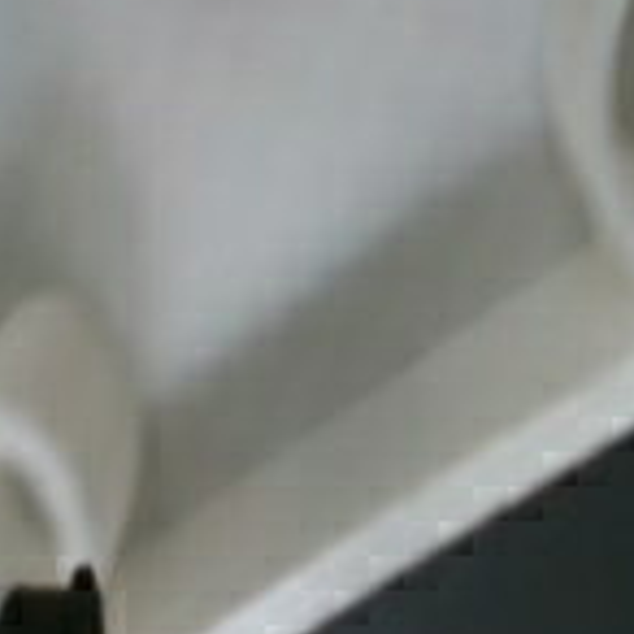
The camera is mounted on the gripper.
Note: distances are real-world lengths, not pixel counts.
Q: distance the point at 349,23 and the point at 336,588
No need to be exact.
A: around 6 centimetres
Q: distance the point at 558,366 and the point at 136,327
No need to be exact.
A: around 8 centimetres
Q: distance the point at 93,58 and the point at 167,510
No need to be exact.
A: around 5 centimetres
Q: Range to the point at 167,510? No need to be exact.
A: around 14 centimetres
